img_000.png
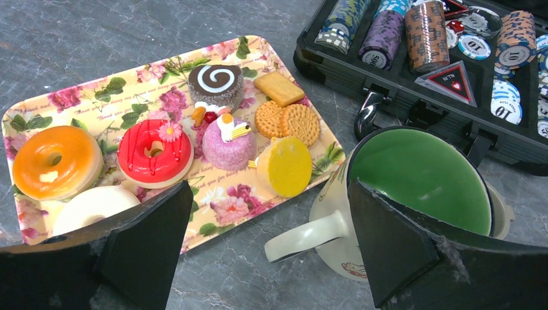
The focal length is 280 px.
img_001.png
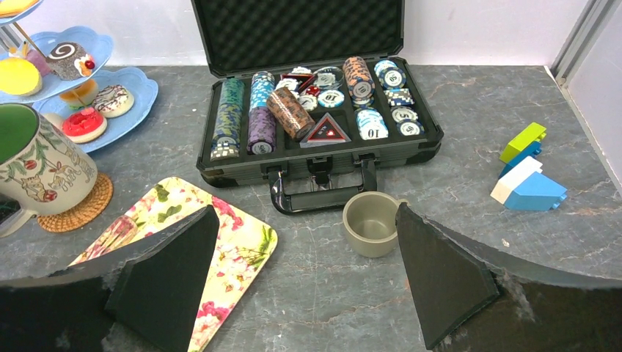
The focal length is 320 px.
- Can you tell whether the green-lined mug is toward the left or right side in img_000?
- right
